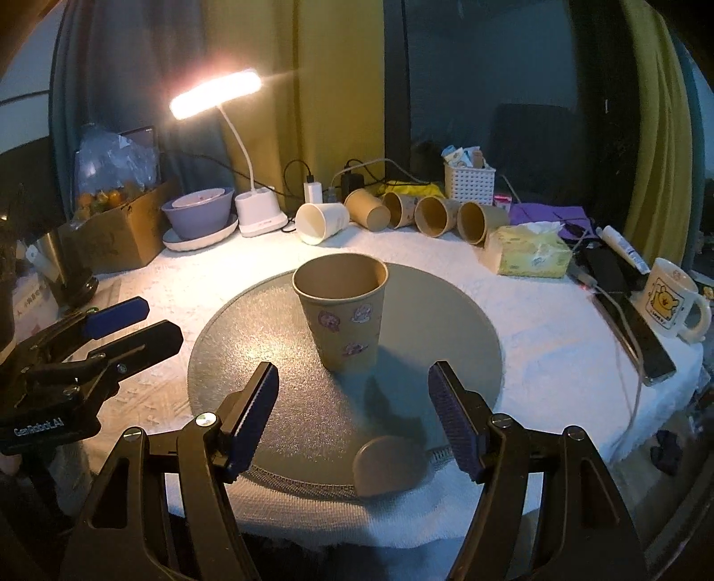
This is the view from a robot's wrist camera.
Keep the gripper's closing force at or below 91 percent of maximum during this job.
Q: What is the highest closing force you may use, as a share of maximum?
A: 91 percent
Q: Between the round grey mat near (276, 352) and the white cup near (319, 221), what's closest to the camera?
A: the round grey mat
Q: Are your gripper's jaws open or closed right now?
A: They are open.
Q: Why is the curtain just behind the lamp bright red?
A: The curtain just behind the lamp isn't red; it is yellow.
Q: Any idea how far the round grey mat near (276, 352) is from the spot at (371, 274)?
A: 11.8 centimeters
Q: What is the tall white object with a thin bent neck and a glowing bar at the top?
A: It is a desk lamp that is switched on.
